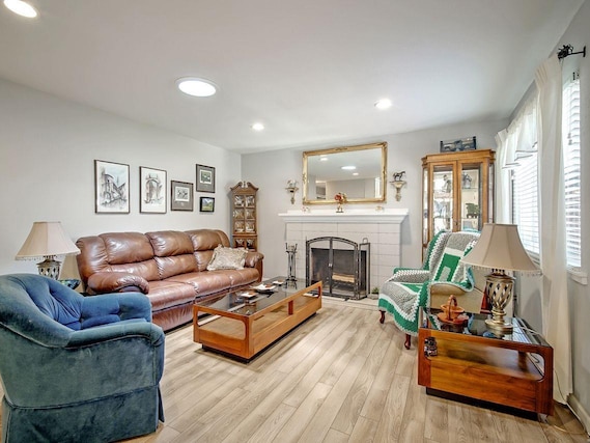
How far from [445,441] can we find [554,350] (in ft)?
3.07

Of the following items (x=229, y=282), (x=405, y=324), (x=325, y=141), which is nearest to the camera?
(x=405, y=324)

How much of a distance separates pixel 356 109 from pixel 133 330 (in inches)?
119

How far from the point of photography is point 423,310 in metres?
2.34

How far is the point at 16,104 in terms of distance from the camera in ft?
8.60

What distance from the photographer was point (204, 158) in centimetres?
480

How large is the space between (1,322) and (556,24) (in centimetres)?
359

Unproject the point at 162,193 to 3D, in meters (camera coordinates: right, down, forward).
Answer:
(-1.92, -0.40, 4.10)

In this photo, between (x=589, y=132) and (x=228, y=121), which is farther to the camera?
(x=228, y=121)

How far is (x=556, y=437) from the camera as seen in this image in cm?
165

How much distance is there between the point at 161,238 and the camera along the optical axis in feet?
12.5

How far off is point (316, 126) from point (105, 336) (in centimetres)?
335

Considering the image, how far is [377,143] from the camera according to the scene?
4.47 meters

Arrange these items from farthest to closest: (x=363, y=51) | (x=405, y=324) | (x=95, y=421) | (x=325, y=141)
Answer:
(x=325, y=141) > (x=405, y=324) > (x=363, y=51) > (x=95, y=421)

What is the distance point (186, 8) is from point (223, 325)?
8.96 ft

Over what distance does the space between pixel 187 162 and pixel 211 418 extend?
12.1ft

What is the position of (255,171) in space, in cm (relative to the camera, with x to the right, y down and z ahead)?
(-76, -94, 547)

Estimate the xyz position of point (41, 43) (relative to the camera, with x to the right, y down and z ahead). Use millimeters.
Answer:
(-1813, -1275, 1998)

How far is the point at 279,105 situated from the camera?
3.20m

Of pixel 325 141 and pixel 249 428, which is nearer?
pixel 249 428

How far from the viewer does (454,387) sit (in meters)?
1.93

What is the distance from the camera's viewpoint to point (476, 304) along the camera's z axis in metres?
2.60

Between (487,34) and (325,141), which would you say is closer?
(487,34)
